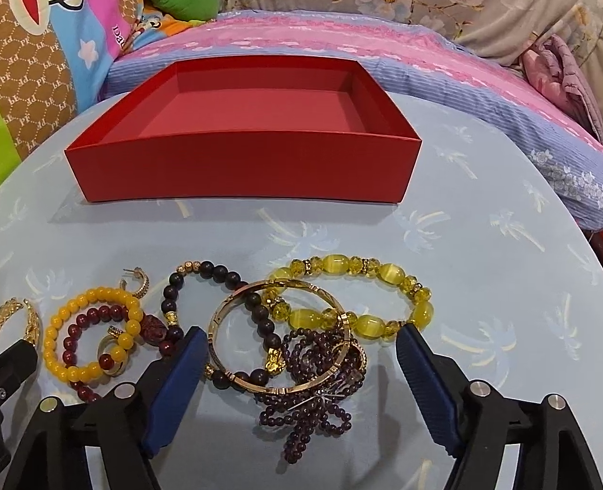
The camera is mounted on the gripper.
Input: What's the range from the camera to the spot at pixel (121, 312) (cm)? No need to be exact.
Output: 13
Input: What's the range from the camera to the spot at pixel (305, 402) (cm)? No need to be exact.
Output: 10
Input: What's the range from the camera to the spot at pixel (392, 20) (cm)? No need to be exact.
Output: 88
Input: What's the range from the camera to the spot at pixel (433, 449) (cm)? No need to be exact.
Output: 9
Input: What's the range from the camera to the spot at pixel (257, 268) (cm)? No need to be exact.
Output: 15
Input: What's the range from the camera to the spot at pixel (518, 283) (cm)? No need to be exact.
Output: 15
